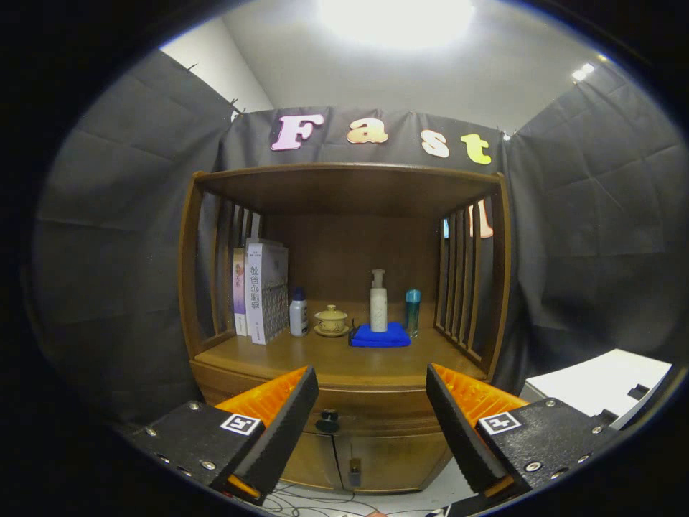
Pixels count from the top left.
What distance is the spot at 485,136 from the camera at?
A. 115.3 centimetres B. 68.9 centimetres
A
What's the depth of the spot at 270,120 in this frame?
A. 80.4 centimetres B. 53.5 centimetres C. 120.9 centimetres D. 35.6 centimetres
C
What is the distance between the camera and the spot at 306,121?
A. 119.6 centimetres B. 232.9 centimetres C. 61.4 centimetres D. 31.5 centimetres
A
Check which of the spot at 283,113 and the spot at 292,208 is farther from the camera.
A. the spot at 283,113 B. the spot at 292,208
A
